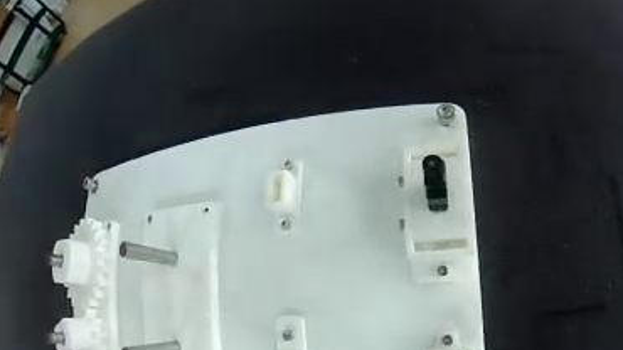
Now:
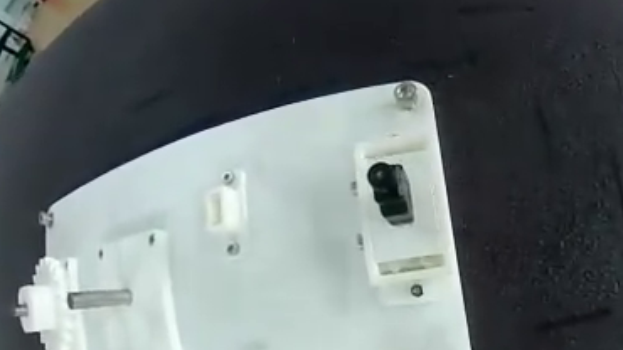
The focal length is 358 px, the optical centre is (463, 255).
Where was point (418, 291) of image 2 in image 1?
[443, 272]
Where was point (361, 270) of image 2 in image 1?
[399, 248]
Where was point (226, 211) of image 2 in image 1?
[285, 191]
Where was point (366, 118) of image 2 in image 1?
[411, 129]
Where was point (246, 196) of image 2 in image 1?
[302, 181]
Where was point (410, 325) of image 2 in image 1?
[433, 301]
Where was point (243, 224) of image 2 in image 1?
[297, 205]
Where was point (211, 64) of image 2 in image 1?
[274, 67]
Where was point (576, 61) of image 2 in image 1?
[587, 96]
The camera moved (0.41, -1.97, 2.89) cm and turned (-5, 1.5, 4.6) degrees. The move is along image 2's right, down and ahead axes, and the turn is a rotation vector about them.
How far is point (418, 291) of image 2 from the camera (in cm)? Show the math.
In image 1: (443, 272)
Lens distortion: small
Without the rotation = (443, 272) rotated by (5, -1.5, -4.6) degrees = (434, 243)
Parallax in y = 243 − 291 = -48 px
Pixels from centre = 243 − 255 = -12 px
Depth = (focal length × move down − pixels from centre × move ahead) / parallax = (358 × (-1.97) − (-12) × 2.89) / (-48) = (-705.26 − (-34.68)) / (-48) = -670.58 / (-48) = 14.0 cm
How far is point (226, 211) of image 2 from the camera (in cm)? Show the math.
In image 1: (285, 191)
Lens distortion: too large to triangulate
Depth ≈ 12.1 cm
